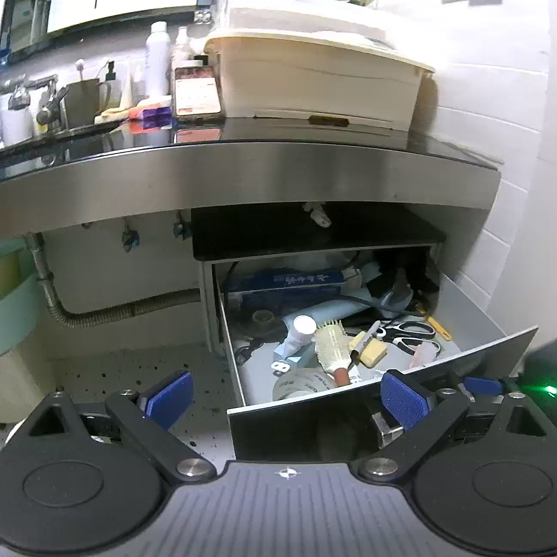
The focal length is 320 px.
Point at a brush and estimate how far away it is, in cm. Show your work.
Location: (330, 337)
Edges: (317, 356), (349, 351)
Apparent size = √((349 - 317)² + (356 - 351)²) = 32 px
Actual size ≈ 4.8 cm
Depth = focal length × actual size / apparent size = 320 × 4.8 / 32 = 48.0 cm
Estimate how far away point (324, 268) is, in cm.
55.8
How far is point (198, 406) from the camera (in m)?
0.886
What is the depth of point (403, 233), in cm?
56.4
